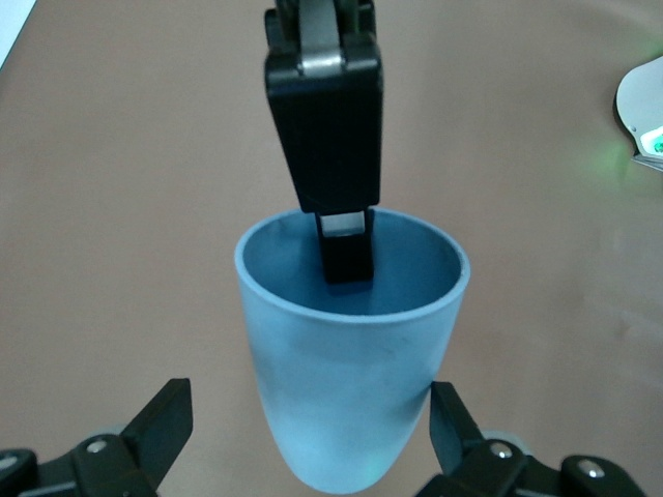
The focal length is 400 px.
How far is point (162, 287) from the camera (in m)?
0.576
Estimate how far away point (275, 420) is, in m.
0.163
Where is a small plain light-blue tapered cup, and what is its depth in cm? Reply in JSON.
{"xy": [348, 354], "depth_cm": 12.6}
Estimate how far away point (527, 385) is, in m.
0.590
